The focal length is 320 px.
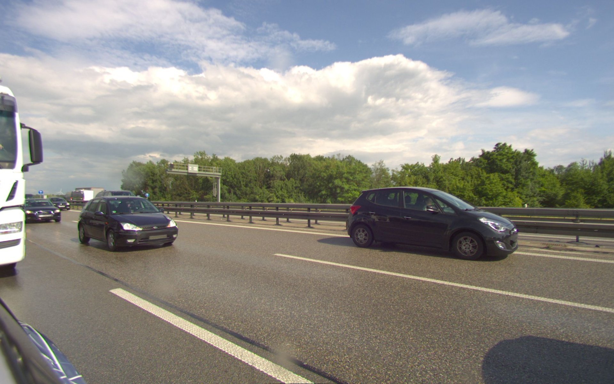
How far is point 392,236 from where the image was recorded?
7935 millimetres

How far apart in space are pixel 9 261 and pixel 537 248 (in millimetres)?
11792

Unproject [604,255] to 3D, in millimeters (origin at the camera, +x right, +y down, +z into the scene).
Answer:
(6810, 1418, 7177)

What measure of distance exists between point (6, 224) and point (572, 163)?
87.5m

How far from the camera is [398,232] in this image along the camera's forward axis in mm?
7878

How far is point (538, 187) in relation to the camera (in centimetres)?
4984

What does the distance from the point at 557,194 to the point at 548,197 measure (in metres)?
1.37

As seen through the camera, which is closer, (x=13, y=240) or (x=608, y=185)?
(x=13, y=240)

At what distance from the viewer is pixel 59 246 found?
948cm

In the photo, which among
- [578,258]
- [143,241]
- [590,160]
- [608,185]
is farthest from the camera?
[590,160]

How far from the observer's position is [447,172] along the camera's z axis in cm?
5245

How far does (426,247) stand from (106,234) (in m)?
8.32

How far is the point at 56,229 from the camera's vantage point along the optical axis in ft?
49.1

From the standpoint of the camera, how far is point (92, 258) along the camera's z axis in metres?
7.62

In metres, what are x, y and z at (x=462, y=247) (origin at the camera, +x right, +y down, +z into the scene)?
(3.50, 1.20, 6.98)

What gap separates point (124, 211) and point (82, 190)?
67.1m

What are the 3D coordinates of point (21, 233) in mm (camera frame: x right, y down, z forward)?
(-5405, 794, 6136)

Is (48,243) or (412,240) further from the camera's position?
(48,243)

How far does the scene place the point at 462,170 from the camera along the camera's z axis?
54848mm

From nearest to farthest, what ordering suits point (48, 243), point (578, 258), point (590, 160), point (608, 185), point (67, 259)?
point (578, 258), point (67, 259), point (48, 243), point (608, 185), point (590, 160)

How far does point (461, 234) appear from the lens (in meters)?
6.94

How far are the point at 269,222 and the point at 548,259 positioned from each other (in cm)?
1314

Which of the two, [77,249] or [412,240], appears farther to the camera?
[77,249]
